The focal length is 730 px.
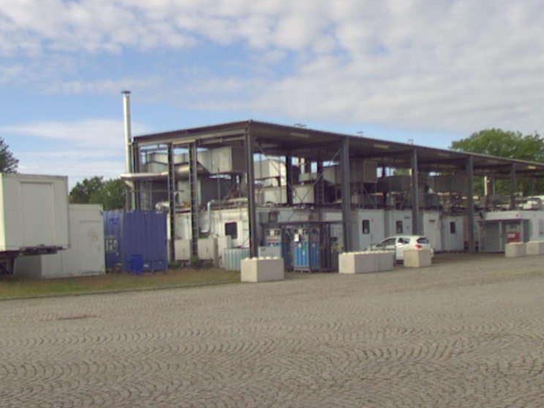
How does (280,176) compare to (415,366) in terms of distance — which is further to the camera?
(280,176)

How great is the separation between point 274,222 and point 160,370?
26.6 m

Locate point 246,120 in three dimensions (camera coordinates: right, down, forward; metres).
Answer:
(-1.22, -3.71, 34.20)

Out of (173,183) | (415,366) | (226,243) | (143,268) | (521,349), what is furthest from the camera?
(173,183)

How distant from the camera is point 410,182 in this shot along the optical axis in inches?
1971

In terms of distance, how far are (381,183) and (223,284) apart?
26.0 m

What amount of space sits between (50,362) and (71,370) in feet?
2.33

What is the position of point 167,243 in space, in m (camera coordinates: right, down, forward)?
(-4.71, 1.70, 32.52)

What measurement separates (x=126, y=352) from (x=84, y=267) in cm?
2000

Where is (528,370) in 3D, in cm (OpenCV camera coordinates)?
(275, 175, 799)

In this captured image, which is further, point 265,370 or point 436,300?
point 436,300

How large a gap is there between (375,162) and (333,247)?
44.5 feet

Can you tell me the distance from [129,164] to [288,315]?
27753mm

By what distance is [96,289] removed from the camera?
2393 centimetres

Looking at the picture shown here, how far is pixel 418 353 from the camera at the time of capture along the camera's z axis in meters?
9.12

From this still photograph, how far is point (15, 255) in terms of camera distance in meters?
23.7

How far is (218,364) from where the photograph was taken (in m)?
8.85

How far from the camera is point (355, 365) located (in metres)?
8.48

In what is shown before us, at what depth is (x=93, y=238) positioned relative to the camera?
29.4 metres

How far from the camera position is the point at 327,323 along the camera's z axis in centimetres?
1206

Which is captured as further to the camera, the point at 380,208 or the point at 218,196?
the point at 380,208

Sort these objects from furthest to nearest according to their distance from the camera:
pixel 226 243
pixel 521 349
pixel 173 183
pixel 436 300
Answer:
pixel 173 183 → pixel 226 243 → pixel 436 300 → pixel 521 349

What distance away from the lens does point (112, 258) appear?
3103cm
